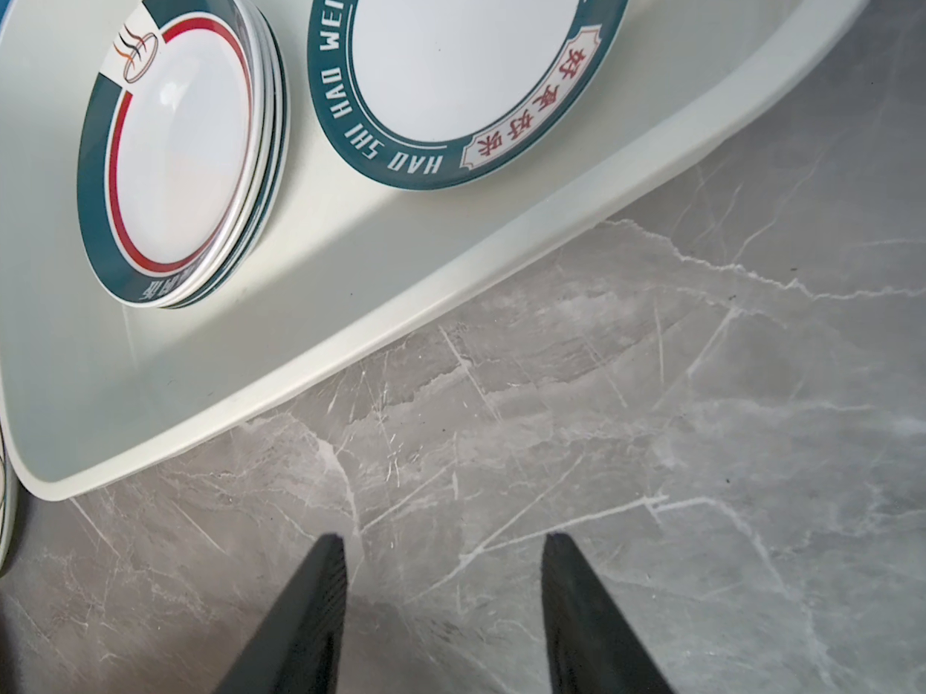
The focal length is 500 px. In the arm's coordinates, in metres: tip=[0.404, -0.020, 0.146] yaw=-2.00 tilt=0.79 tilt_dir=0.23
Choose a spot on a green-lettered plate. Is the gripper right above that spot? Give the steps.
Green-lettered plate: pixel (470, 13)
Spot straight below the gripper: (606, 442)
Gap right in the image ≈ -0.056 m
Gap up in the image ≈ 0.195 m
Image right, in the arm's axes = (cos(yaw), sin(yaw)) = (cos(-2.00), sin(-2.00)) = (-0.416, -0.909)
Image up, in the arm's axes = (-sin(yaw), cos(yaw)) = (0.909, -0.416)
Move = gap right × image right + gap up × image up = -0.056 × (-0.416, -0.909) + 0.195 × (0.909, -0.416) = (0.201, -0.030) m
Target = tip + move = (0.404, -0.020) + (0.201, -0.030) = (0.605, -0.050) m
Length of the move = √(0.201² + (-0.030)²) = 0.203 m
Lined up (within 0.02 m)? 0.203 ≥ 0.02, so no
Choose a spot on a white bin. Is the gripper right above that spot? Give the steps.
White bin: pixel (286, 367)
Spot straight below the gripper: (606, 442)
Gap right in the image ≈ -0.085 m
Gap up in the image ≈ 0.030 m
Image right, in the arm's axes = (cos(yaw), sin(yaw)) = (cos(-2.00), sin(-2.00)) = (-0.416, -0.909)
Image up, in the arm's axes = (-sin(yaw), cos(yaw)) = (0.909, -0.416)
Move = gap right × image right + gap up × image up = -0.085 × (-0.416, -0.909) + 0.030 × (0.909, -0.416) = (0.063, 0.065) m
Target = tip + move = (0.404, -0.020) + (0.063, 0.065) = (0.467, 0.045) m
Length of the move = √(0.063² + 0.065²) = 0.091 m
Lined up (within 0.02 m)? 0.091 ≥ 0.02, so no
